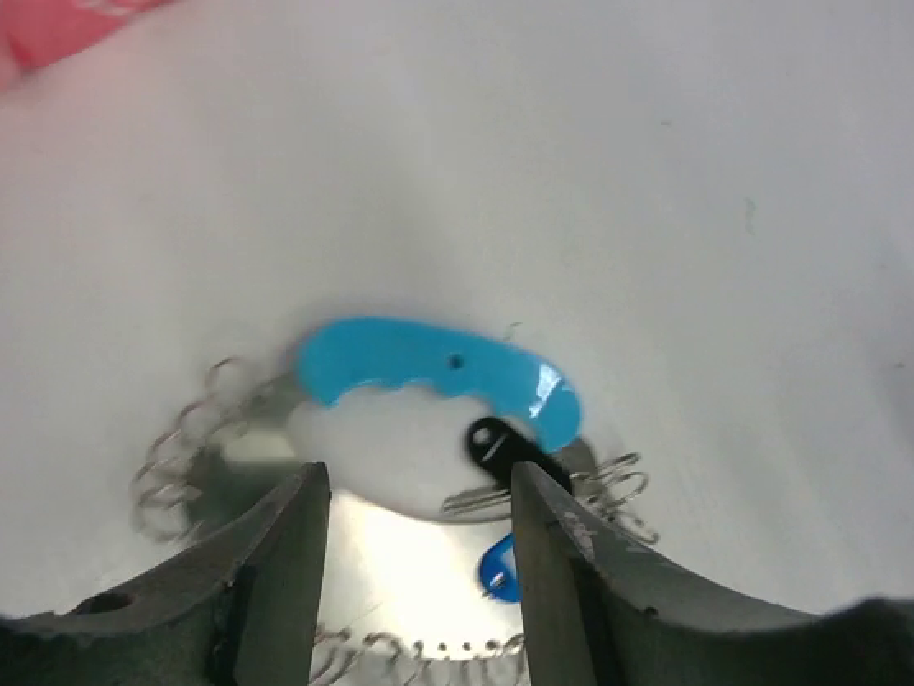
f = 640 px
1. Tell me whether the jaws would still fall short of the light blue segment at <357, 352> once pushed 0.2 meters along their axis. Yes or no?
No.
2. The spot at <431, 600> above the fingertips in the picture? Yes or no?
No.
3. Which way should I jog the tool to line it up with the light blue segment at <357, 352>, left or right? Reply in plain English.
Horizontally, the light blue segment at <357, 352> is offset from the gripper to the left.
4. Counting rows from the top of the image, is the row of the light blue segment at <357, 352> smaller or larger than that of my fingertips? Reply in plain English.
The row number is smaller for the light blue segment at <357, 352>.
